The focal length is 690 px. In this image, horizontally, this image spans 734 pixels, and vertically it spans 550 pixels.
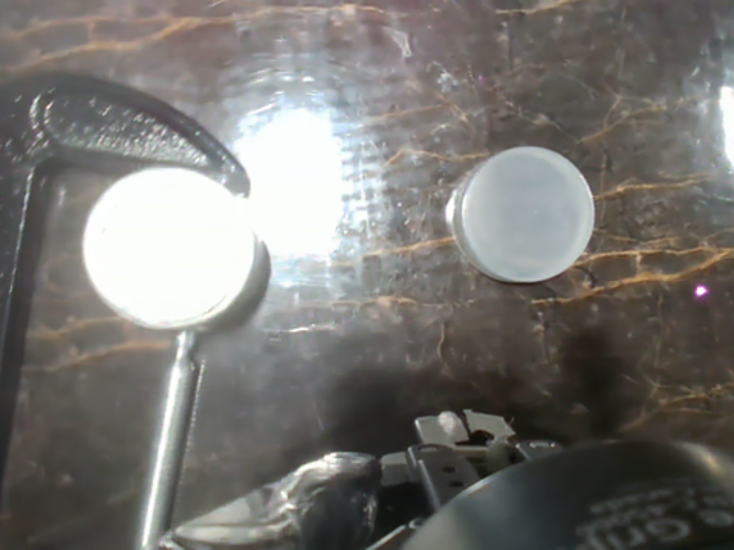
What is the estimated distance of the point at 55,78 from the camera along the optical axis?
12.76 inches

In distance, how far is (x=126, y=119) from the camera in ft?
1.066

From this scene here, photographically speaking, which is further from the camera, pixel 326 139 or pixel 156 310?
pixel 326 139

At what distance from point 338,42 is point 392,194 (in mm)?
81

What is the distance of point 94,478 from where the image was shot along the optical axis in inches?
13.25

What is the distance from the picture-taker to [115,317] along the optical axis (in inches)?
13.31

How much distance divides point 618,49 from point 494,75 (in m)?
0.065

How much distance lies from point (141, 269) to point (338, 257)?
0.110 metres

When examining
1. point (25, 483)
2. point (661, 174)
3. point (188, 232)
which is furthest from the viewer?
point (661, 174)

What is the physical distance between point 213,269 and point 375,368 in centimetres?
11.3

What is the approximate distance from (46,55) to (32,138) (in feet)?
0.150

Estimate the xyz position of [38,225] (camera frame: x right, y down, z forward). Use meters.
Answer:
(-0.159, -0.024, 0.332)

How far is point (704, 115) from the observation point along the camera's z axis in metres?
0.361

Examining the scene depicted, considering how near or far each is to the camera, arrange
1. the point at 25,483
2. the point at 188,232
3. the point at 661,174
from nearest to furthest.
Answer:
the point at 188,232
the point at 25,483
the point at 661,174

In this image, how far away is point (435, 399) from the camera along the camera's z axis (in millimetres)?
349

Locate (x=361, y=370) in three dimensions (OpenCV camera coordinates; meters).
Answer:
(-0.003, 0.048, 0.347)

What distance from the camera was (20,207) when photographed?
0.323 meters

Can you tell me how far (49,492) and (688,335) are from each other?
329 millimetres

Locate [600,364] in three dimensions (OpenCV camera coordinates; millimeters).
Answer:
(118, 45, 356)

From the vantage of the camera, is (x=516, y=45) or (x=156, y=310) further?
(x=516, y=45)

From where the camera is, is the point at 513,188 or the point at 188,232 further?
the point at 513,188

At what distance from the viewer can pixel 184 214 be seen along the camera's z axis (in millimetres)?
267

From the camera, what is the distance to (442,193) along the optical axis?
350mm
